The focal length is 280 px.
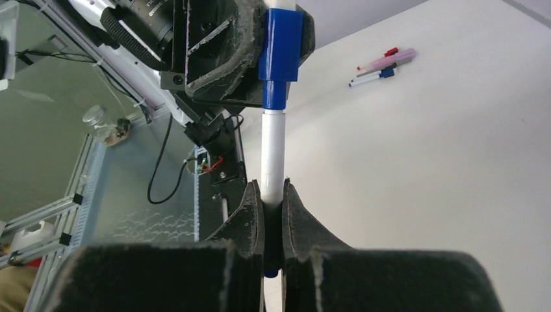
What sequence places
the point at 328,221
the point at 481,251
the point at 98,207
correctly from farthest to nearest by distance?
the point at 98,207, the point at 328,221, the point at 481,251

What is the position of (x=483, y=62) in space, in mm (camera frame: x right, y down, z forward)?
(432, -196, 581)

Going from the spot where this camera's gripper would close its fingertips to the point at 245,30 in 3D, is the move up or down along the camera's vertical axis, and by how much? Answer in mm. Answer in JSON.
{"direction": "up", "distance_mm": 69}

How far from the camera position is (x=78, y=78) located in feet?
3.739

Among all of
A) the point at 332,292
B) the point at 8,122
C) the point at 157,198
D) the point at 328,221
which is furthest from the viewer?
the point at 8,122

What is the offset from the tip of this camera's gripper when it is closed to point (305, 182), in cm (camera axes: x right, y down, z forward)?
(5.7, 3.6, 42.2)

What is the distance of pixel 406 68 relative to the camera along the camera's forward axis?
0.646 meters

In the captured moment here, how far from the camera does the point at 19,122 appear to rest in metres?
1.422

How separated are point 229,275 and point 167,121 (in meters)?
0.906

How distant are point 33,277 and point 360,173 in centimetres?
84.1

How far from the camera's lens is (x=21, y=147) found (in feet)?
4.927

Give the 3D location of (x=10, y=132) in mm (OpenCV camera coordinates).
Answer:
(-1401, -125, 1452)

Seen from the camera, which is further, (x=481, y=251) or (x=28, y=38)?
(x=28, y=38)

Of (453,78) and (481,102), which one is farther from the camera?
(453,78)

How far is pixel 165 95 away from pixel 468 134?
563mm

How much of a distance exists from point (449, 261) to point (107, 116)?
0.999m

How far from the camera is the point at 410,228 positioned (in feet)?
1.480

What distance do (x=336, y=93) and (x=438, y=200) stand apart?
0.340 meters

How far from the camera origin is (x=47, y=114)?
54.32 inches

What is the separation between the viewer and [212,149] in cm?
65.6

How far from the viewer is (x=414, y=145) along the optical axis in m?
0.531

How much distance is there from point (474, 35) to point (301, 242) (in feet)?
2.522

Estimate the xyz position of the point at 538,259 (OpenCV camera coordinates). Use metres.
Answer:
(0.350, 0.138, 0.373)

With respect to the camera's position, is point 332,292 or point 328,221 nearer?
point 332,292

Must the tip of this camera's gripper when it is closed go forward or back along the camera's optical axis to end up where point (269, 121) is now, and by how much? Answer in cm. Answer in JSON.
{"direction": "back", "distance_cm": 4.2}

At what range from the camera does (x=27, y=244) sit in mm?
757

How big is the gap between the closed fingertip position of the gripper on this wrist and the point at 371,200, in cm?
39.5
